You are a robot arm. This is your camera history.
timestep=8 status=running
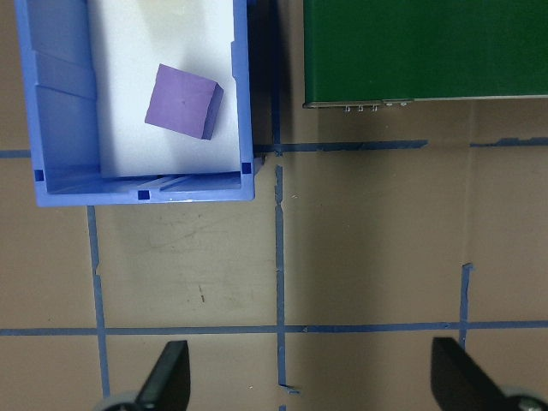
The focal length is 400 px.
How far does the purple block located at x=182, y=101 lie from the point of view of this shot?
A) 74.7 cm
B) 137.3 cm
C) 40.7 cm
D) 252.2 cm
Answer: C
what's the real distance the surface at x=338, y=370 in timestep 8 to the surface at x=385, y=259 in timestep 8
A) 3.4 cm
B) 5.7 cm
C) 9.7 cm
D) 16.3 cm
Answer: D
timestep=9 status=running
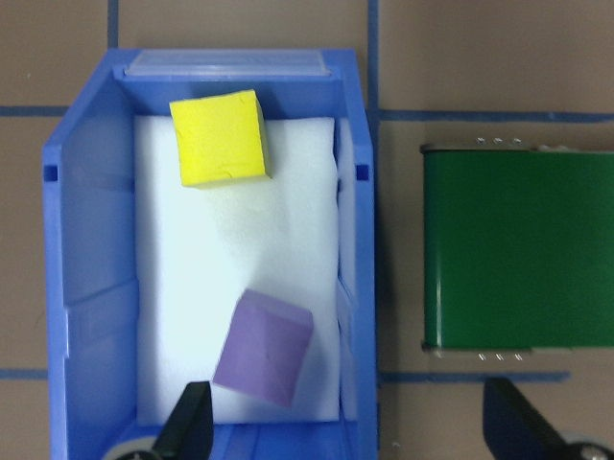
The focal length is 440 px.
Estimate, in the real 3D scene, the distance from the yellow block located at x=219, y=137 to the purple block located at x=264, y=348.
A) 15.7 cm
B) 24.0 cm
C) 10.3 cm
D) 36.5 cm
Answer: A
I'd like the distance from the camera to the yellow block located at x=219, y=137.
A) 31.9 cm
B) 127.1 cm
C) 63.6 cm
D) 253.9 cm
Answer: A
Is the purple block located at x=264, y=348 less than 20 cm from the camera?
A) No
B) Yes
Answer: A
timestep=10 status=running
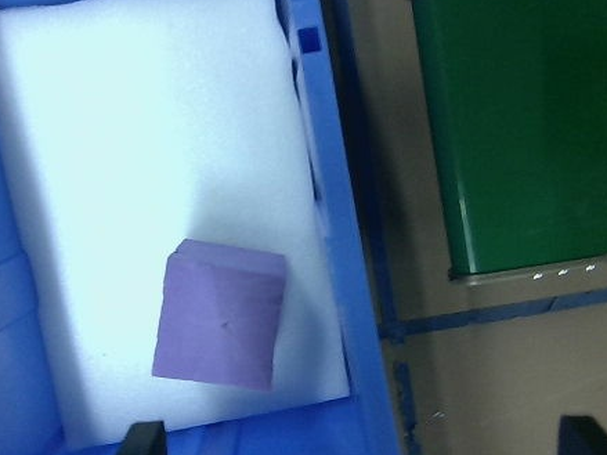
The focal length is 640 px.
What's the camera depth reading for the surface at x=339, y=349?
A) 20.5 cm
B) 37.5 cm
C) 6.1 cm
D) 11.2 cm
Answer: B
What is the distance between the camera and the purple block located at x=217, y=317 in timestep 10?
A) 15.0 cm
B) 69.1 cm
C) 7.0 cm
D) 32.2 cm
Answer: D
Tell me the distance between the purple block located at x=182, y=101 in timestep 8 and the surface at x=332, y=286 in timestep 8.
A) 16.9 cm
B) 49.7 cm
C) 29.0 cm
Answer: C
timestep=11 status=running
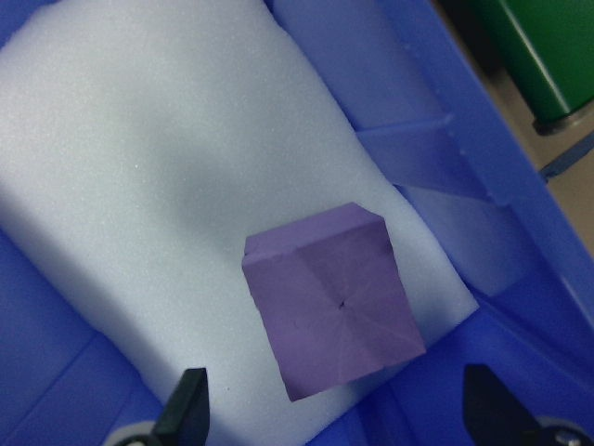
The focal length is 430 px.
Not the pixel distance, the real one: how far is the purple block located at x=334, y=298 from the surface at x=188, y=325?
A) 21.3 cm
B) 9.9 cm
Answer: B
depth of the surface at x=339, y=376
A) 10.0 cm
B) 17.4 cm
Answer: B
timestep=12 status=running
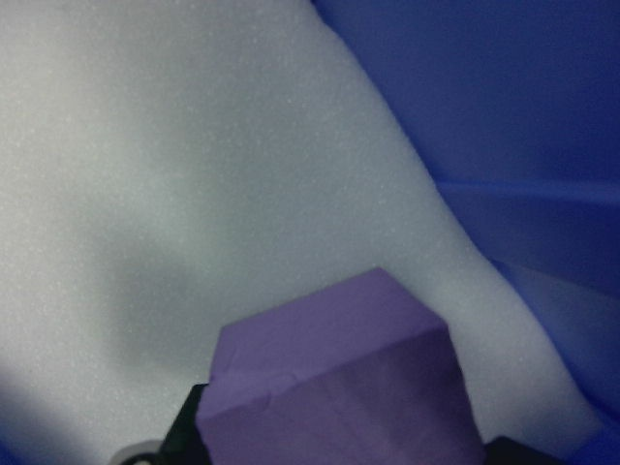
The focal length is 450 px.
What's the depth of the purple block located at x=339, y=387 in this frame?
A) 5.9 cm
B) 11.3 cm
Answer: B
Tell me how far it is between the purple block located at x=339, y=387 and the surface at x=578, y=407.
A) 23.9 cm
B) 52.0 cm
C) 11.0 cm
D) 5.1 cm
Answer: C
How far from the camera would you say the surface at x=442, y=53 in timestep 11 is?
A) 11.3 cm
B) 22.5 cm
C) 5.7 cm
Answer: A
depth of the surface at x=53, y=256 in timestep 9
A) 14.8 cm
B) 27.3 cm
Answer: B
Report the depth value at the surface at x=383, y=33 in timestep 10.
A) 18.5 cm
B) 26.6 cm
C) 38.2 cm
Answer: C
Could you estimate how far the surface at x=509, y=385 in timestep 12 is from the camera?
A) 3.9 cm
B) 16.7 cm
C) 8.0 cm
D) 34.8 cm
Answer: B
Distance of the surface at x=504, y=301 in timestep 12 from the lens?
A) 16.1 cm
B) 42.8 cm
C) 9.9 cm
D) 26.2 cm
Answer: A
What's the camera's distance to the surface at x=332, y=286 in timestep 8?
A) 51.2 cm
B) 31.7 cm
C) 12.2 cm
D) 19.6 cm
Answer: A
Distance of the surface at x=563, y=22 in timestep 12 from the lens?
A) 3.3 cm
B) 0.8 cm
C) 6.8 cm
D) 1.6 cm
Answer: C
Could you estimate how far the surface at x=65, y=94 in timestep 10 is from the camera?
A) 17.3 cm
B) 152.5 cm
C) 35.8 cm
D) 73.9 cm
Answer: C
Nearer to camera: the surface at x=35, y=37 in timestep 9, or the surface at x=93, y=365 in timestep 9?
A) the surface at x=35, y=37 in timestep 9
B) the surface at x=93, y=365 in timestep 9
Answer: B
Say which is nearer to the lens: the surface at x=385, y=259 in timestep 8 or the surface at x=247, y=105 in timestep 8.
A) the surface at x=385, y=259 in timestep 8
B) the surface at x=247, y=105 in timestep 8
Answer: B
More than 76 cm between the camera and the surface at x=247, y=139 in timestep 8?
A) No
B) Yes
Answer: A
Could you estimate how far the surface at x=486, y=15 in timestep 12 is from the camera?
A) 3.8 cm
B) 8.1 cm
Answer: B
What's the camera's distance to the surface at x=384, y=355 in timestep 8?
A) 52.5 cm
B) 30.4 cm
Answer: A
